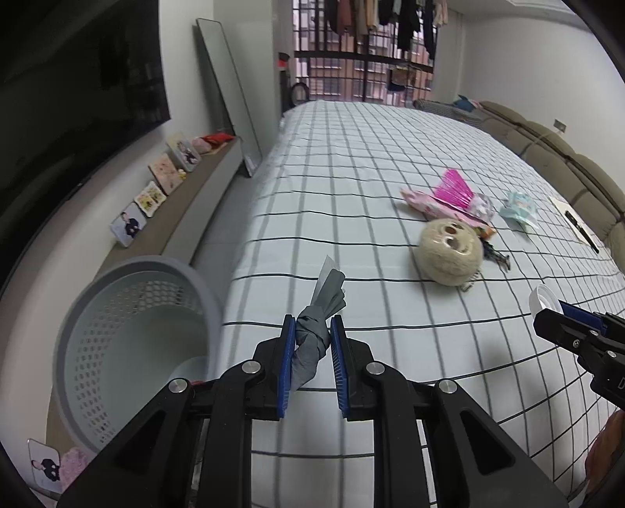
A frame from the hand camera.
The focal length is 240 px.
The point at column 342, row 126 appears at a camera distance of 21.7 in.
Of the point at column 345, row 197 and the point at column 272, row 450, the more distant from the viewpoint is the point at column 345, row 197.
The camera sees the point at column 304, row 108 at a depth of 28.3 in.
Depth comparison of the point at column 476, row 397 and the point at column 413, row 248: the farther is the point at column 413, row 248.
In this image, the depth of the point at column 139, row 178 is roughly 35.2 in.
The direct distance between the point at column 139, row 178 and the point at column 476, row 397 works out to 52.7 in.
